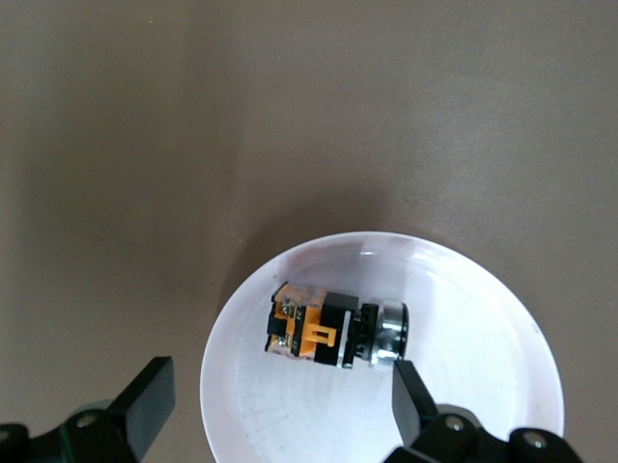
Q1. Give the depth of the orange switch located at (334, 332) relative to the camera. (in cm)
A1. I'd say 17.6 cm.

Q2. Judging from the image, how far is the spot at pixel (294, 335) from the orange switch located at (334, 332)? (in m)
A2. It's about 0.019 m.

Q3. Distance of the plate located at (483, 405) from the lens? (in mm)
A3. The camera is 198 mm from the plate located at (483, 405).

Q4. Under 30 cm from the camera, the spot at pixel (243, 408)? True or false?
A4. true

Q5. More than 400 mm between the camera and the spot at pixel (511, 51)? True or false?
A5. false

